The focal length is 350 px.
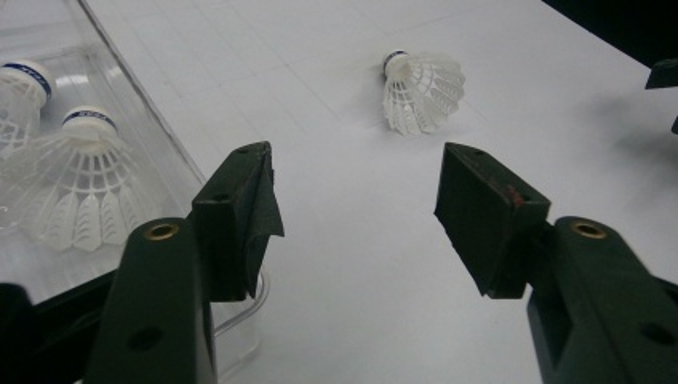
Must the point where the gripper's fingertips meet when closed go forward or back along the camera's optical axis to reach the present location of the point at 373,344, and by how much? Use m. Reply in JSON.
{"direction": "forward", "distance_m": 0.070}

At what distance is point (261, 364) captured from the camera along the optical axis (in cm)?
16.3

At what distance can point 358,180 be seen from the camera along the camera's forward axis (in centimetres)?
23.7

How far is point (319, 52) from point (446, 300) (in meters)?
0.231

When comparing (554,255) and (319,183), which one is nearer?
(554,255)

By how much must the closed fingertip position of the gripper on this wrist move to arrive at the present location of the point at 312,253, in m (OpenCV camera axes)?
(-0.020, 0.040, 0.092)

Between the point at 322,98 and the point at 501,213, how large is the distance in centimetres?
21.6

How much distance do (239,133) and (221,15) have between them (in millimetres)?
145

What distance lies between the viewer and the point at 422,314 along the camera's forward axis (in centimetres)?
19.2

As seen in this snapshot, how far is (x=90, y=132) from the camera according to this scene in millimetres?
178

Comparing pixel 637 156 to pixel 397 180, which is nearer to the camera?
pixel 397 180

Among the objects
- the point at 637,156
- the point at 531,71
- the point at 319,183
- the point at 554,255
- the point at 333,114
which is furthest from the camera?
the point at 531,71

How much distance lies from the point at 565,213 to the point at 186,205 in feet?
0.866

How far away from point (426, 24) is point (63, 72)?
331 mm

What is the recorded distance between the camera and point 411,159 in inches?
10.16

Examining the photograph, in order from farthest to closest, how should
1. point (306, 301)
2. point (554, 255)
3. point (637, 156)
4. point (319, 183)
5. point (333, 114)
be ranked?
1. point (637, 156)
2. point (333, 114)
3. point (319, 183)
4. point (306, 301)
5. point (554, 255)

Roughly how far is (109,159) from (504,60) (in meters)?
0.370

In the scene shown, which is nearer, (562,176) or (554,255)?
(554,255)

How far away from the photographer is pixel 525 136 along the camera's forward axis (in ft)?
0.986

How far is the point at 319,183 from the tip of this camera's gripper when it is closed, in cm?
12.2

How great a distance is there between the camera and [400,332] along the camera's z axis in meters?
0.185

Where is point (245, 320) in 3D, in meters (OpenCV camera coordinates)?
(-0.047, 0.063, 0.171)

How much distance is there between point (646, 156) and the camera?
0.318 meters

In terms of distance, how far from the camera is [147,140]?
220 mm

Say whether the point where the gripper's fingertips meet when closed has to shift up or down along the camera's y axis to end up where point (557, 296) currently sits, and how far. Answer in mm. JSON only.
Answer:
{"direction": "down", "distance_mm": 26}

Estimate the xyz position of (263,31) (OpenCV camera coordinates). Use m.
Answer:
(-0.069, -0.145, 0.310)

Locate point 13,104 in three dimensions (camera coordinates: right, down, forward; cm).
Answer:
(-18.3, -4.9, 19.3)
